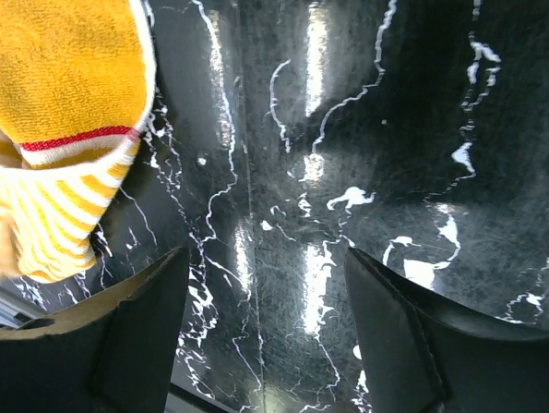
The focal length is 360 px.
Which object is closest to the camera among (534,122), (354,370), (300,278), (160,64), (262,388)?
(534,122)

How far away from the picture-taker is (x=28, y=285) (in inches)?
17.78

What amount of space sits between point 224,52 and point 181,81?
0.03 m

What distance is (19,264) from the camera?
0.31 metres

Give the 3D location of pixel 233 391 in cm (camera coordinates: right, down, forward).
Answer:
(-3.8, 17.5, 33.8)

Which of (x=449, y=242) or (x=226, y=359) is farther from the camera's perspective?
(x=226, y=359)

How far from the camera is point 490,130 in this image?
123 mm

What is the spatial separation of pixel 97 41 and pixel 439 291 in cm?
19.9

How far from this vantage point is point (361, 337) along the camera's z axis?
4.92 inches

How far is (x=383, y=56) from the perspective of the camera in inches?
4.97

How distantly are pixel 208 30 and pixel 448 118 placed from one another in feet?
0.33

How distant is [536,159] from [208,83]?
0.435 ft

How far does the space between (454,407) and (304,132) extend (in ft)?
0.38

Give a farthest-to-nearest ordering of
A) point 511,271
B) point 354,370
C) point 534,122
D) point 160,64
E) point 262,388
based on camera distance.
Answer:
point 262,388, point 354,370, point 160,64, point 511,271, point 534,122

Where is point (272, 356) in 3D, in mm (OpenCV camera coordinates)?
(-1, 112, 270)

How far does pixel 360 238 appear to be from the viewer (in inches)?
6.83

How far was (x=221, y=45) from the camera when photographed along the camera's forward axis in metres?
0.15

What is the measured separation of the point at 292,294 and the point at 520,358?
176mm

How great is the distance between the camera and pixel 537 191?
127 millimetres

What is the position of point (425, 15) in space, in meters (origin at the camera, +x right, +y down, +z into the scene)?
(0.048, -0.060, 0.114)

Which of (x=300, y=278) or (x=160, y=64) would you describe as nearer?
(x=160, y=64)

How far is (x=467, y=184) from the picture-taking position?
0.448 ft

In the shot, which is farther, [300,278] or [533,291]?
[300,278]
